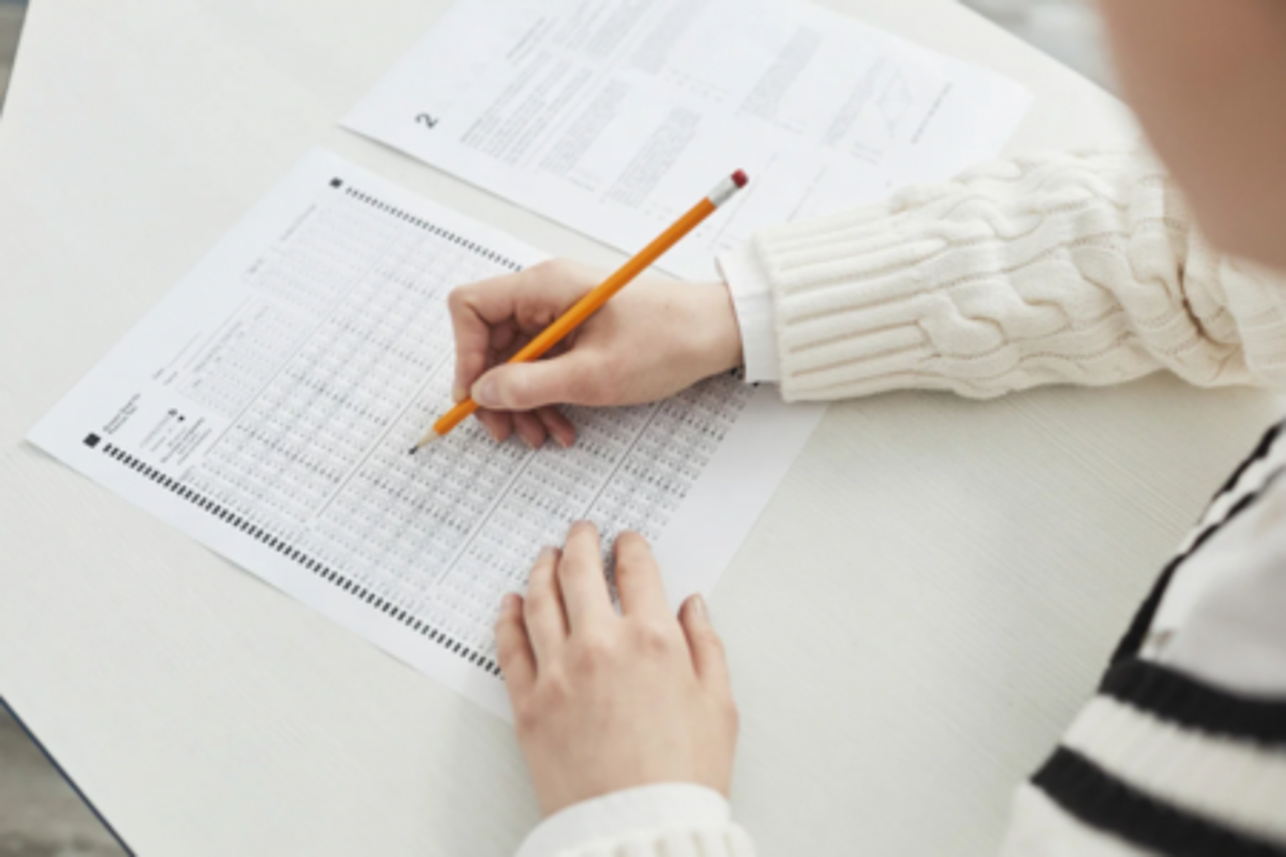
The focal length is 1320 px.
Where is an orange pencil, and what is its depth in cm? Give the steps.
Location: (601, 295)
Endpoints: (412, 452), (744, 175)
Size in the image = sqrt((744 - 412)^2 + (452 - 175)^2) = 432 px
Real size ≈ 18.4 cm
Distance = focal length * real size / size in the image = 1320 * 18.4 / 432 = 56.2 cm
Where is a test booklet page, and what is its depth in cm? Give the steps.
Location: (344, 421)
Endpoints: (98, 364), (750, 524)
Size in the image = sqrt((750 - 98)^2 + (524 - 364)^2) = 671 px
Real size ≈ 29.4 cm
Distance = focal length * real size / size in the image = 1320 * 29.4 / 671 = 57.8 cm
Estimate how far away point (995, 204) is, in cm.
58.9
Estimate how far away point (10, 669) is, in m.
0.530
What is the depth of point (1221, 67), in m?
0.387
